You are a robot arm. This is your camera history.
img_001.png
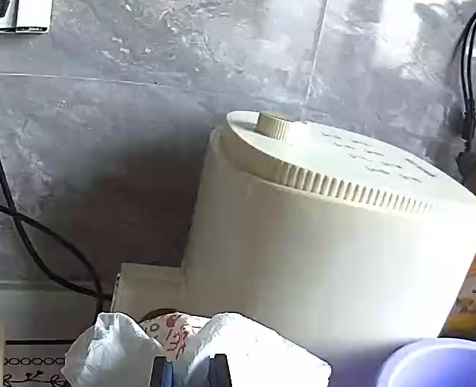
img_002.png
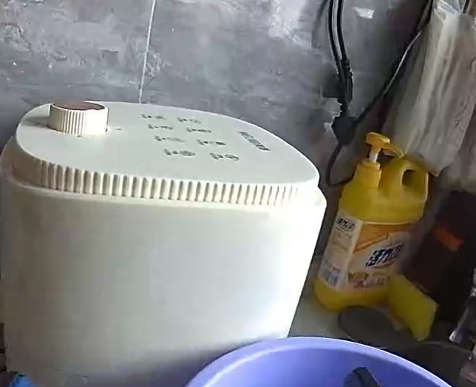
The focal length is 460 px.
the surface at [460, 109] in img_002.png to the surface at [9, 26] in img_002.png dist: 54 cm
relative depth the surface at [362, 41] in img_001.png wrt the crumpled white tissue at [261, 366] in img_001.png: 34 cm
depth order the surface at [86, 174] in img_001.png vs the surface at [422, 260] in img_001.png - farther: the surface at [86, 174] in img_001.png
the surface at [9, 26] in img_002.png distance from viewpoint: 33 cm
